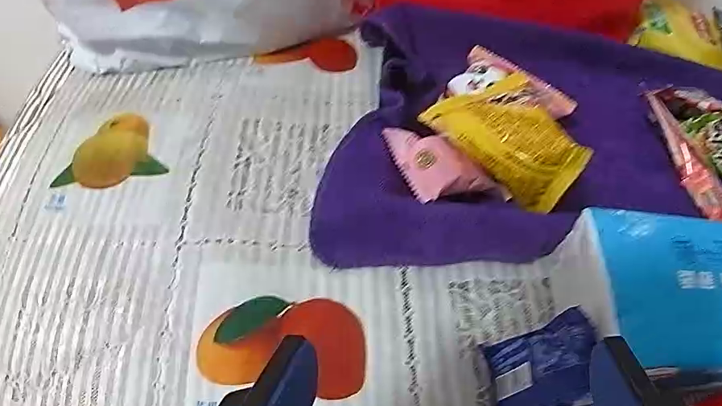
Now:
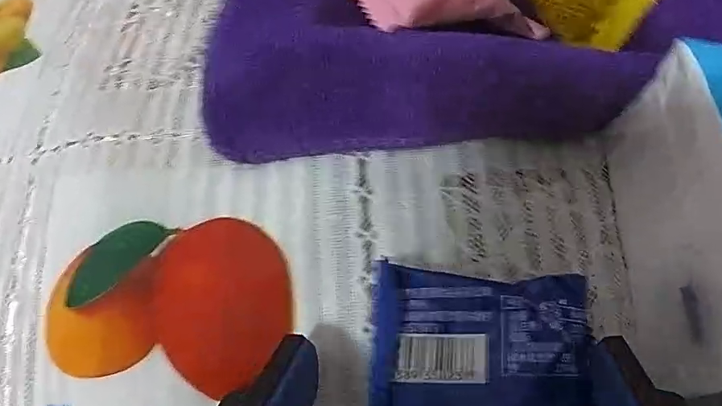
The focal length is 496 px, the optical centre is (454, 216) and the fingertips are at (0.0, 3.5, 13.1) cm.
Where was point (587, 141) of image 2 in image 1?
[535, 263]
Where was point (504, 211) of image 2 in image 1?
[483, 303]
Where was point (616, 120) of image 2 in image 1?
[555, 250]
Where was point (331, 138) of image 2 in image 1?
[386, 257]
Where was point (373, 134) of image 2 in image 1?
[411, 257]
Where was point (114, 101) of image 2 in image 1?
[238, 218]
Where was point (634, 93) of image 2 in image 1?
[563, 236]
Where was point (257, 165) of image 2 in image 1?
[342, 269]
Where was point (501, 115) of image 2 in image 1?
[483, 248]
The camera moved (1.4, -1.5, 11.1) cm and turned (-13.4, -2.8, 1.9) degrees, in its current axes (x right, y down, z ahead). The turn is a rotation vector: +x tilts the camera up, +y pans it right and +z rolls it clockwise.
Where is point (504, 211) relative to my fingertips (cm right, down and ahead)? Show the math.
Same point in image 1: (483, 303)
Lens distortion: small
Without the rotation = (483, 303) rotated by (13.4, 2.8, -1.9) degrees = (508, 185)
Shift in y = 185 - 211 = -26 px
Pixels from centre = 185 - 216 = -31 px
Depth = (focal length × move down - pixels from centre × move ahead) / shift = (496 × (-1.5) - (-31) × 11.1) / (-26) = (-744 - (-344.1)) / (-26) = -399.9 / (-26) = 15.4 cm
Right of the camera = (x - centre x) × depth / focal length = (504 - 454) × 15.4 / 496 = 1.6 cm
Down from the camera = (y - centre y) × depth / focal length = (211 - 216) × 15.4 / 496 = -0.2 cm
Offset = (right, down, depth) - fingertips = (1.6, -0.2, 15.4) - (0.0, 3.5, 13.1) = (1.6, -3.7, 2.3) cm
Would the fingertips close on that exact spot? no
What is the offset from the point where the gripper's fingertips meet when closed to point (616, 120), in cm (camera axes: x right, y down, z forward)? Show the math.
Same point in image 1: (555, 250)
Lens distortion: too large to triangulate
Depth by eye ≈ 15.0 cm
Right of the camera ≈ 5.2 cm
Down from the camera ≈ -3.1 cm
Offset = (right, down, depth) - fingertips = (5.2, -3.1, 15.0) - (0.0, 3.5, 13.1) = (5.2, -6.6, 1.9) cm
Would the fingertips close on that exact spot? no
